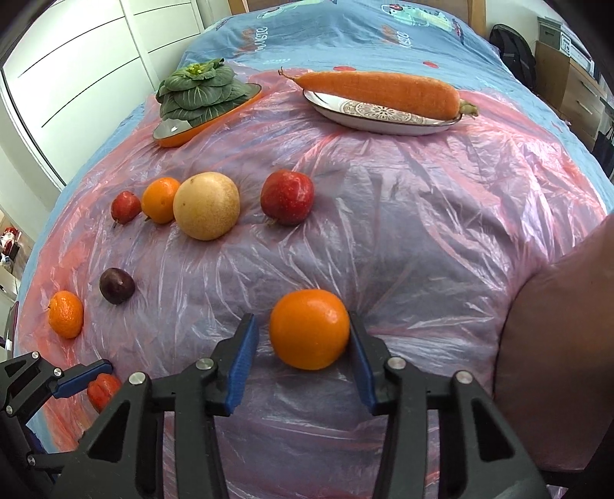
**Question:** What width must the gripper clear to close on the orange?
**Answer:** 3.6cm

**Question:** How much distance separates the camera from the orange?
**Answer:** 9.3cm

